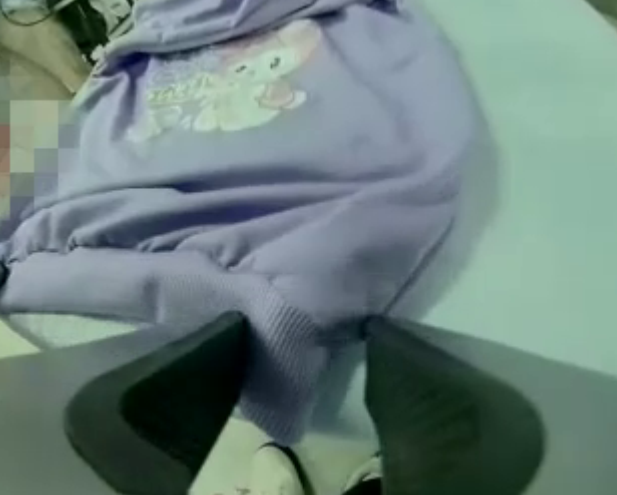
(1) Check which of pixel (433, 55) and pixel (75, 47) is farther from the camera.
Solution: pixel (75, 47)
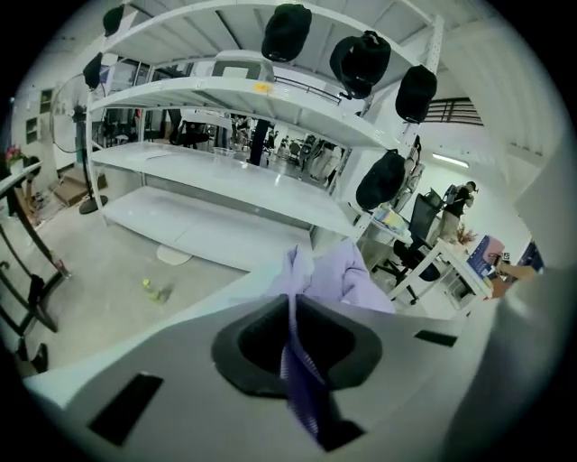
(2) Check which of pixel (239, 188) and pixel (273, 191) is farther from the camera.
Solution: pixel (273, 191)
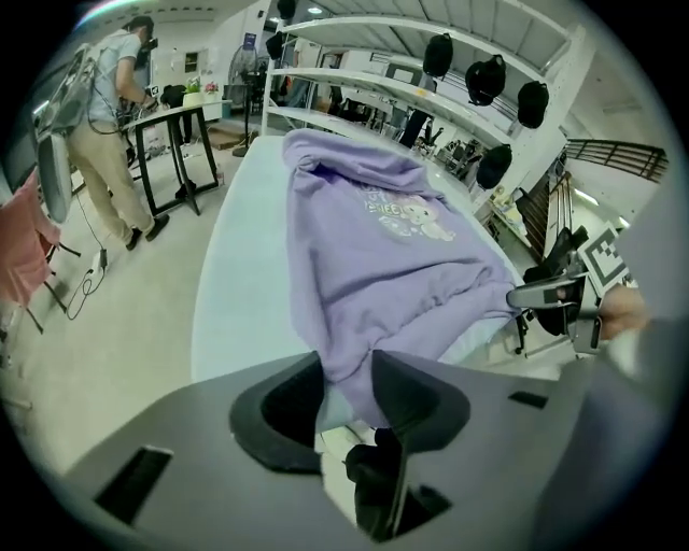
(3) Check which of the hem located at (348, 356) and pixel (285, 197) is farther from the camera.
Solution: pixel (285, 197)
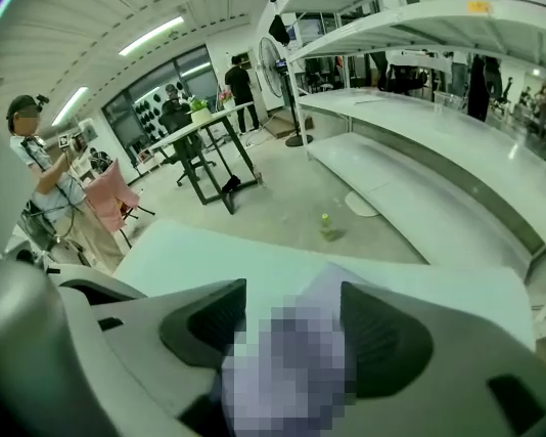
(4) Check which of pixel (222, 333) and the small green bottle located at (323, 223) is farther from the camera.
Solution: small green bottle located at (323, 223)
